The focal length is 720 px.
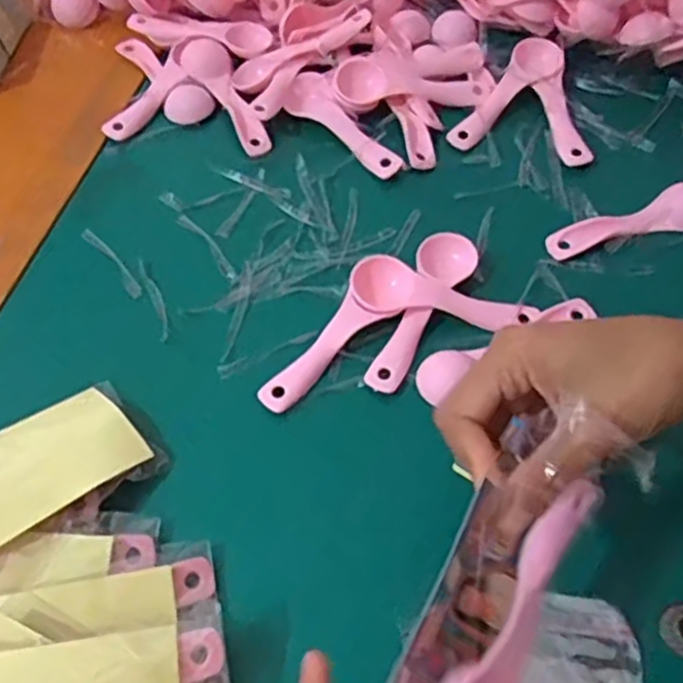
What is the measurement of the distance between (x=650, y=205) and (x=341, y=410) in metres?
0.235

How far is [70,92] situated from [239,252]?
0.685 feet

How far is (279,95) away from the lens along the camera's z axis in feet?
1.696

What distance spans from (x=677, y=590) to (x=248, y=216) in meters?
0.332

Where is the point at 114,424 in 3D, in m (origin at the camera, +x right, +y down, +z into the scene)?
(-0.121, 0.044, 0.385)

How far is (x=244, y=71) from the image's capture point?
538 mm

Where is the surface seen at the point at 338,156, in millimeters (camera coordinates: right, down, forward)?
(-2, -130, 503)

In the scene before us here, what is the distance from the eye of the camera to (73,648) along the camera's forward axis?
0.298 m

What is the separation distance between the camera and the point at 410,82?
50.8 cm

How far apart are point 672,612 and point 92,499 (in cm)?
28.5

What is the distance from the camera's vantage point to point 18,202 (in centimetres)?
48.3

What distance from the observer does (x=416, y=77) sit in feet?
1.684

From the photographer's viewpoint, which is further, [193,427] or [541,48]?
[541,48]

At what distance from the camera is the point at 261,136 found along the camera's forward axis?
50.7cm

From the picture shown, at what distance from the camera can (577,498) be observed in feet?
0.938

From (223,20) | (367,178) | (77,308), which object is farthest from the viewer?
(223,20)

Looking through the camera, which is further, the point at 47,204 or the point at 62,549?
the point at 47,204

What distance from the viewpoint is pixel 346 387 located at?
409 mm

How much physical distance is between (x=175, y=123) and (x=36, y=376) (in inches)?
8.38

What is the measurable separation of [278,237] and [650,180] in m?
0.248

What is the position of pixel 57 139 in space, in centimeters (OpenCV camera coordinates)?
(-20.2, -14.4, 51.0)

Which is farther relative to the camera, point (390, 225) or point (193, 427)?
point (390, 225)

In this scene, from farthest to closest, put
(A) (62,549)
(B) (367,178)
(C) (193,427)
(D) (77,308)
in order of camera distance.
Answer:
(B) (367,178), (D) (77,308), (C) (193,427), (A) (62,549)
